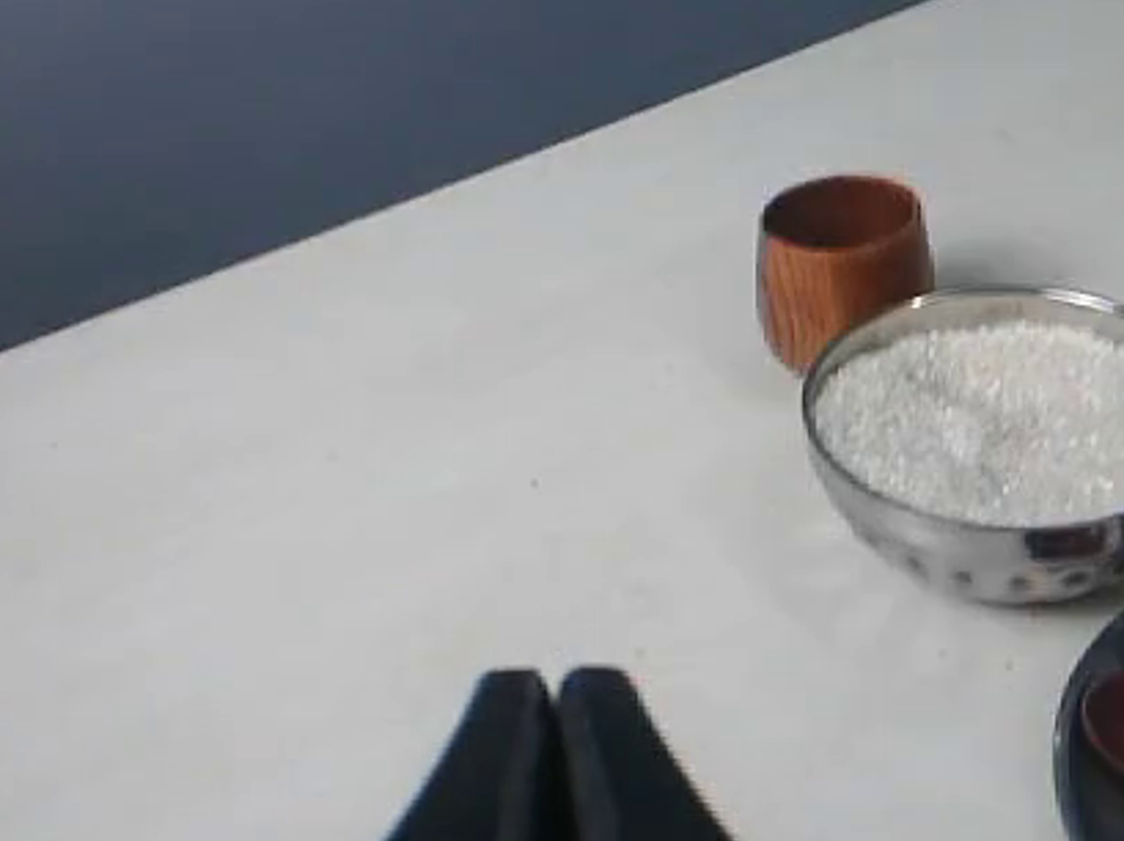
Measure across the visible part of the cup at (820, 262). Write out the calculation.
Actual size ~ 7.9 cm
Edge pixels: (758, 303), (918, 200)
Size in the image = sqrt((918 - 758)**2 + (303 - 200)**2) = 190 px
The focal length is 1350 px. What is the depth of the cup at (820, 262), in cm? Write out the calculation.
Distance = focal length * actual size / size in the image = 1350 * 7.9 / 190 = 56.1 cm
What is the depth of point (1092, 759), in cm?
41.8
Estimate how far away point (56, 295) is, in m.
1.061
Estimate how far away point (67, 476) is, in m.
0.662
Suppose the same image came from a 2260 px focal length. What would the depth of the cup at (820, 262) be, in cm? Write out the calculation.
Distance = focal length * actual size / size in the image = 2260 * 7.9 / 190 = 94.0 cm
